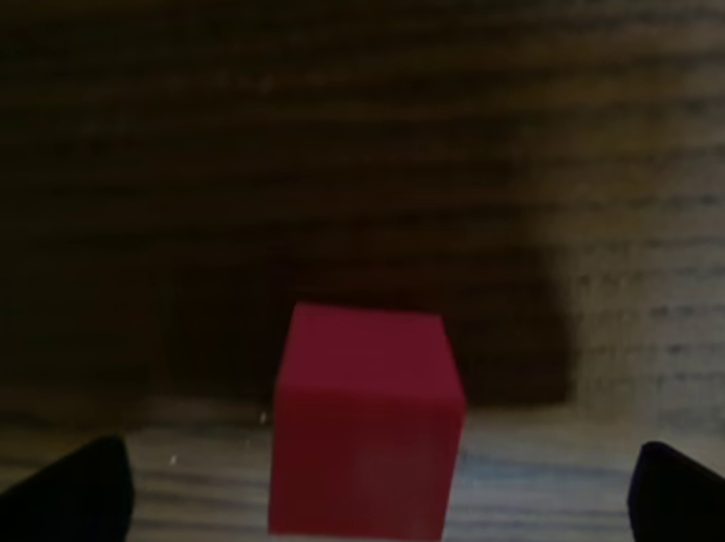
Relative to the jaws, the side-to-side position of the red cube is 0.1 centimeters to the left.
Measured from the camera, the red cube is 7.8 centimeters away.
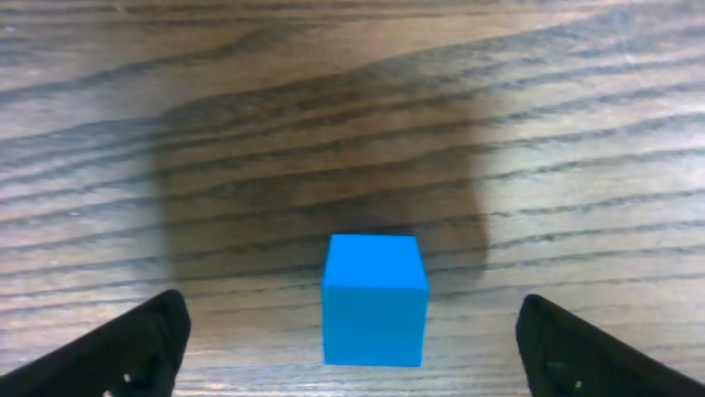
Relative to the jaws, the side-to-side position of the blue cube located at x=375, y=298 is 0.5 centimeters to the right.
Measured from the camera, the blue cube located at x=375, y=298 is 8.3 centimeters away.
